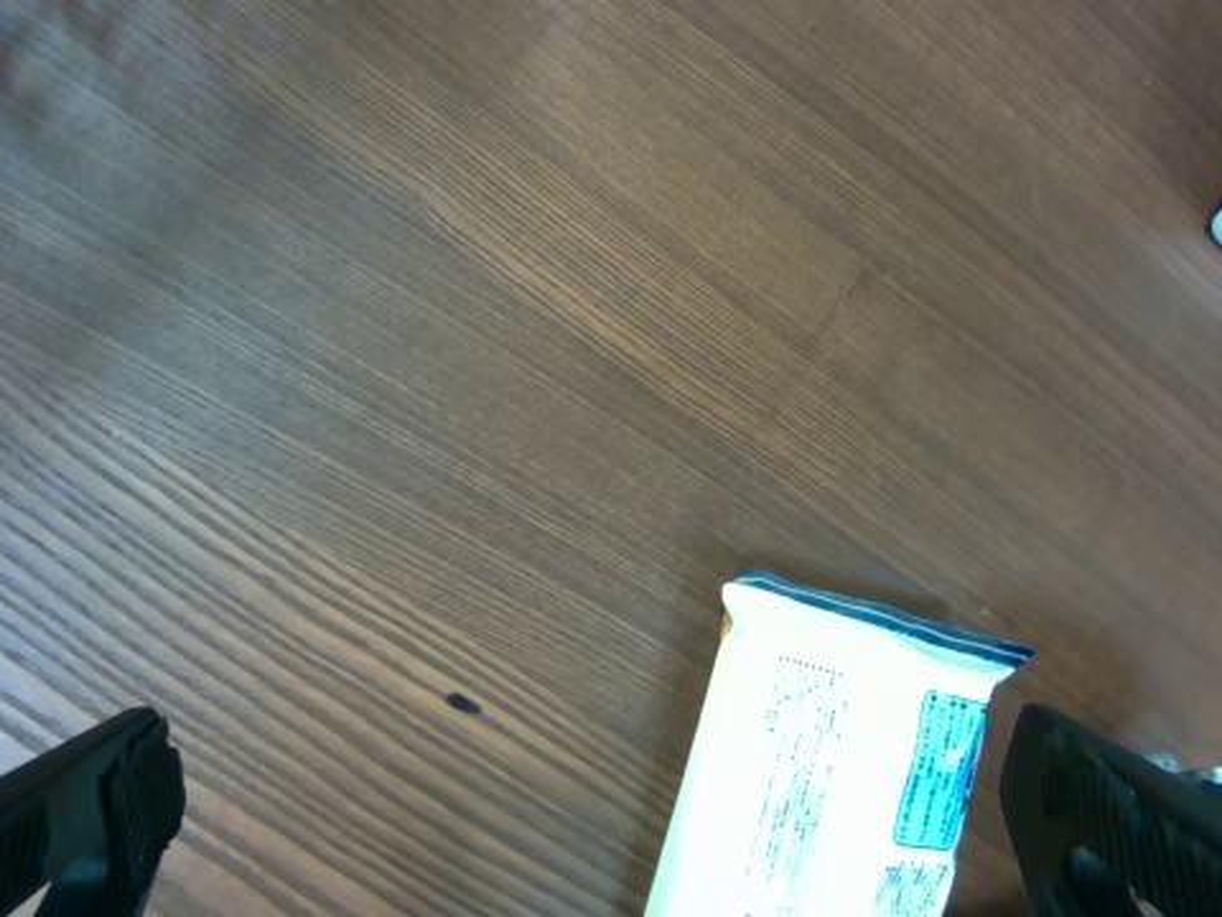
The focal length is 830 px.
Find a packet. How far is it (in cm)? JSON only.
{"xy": [841, 724], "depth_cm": 32.2}
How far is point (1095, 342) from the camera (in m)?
0.39
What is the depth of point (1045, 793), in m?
0.09
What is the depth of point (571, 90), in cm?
32.8
